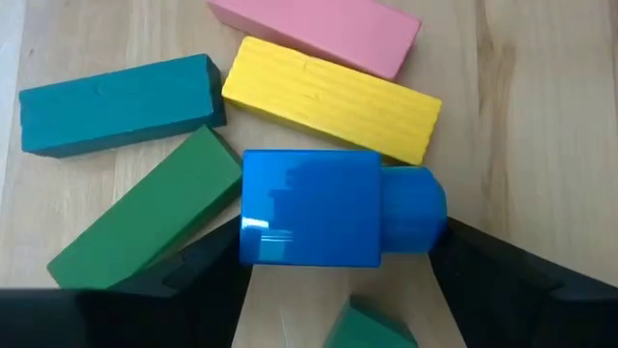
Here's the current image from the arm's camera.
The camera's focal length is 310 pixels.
Input: how much do i slide the jaws over and up or down so they're lined up on the blue block @ (312, 201)
[A] 0.010 m to the left, 0.022 m down
[B] 0.010 m to the left, 0.022 m up
Output: B
Input: From the camera, how far is the blue block @ (312, 201)?
[A] 0.767 m
[B] 0.363 m
[C] 0.172 m
[D] 0.081 m
Output: D
